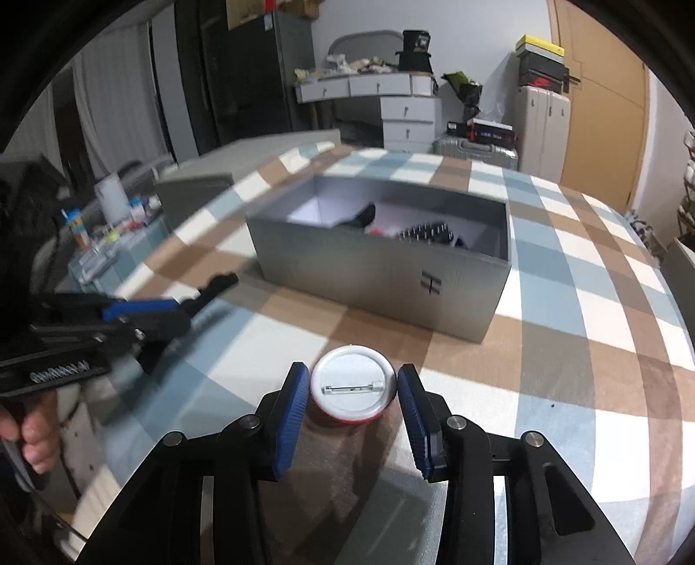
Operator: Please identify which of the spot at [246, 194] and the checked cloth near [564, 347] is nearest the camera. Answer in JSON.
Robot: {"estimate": "checked cloth near [564, 347]"}
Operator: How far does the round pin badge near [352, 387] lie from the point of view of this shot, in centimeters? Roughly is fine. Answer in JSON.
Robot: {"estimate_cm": 12}
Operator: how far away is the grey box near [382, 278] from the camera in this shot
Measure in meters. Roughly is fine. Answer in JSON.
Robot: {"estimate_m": 0.16}
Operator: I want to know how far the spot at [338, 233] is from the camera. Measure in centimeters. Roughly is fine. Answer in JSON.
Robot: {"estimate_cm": 15}
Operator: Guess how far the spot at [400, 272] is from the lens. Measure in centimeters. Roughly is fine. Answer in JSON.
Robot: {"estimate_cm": 15}
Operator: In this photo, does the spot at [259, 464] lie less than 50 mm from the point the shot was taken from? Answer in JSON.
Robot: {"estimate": false}
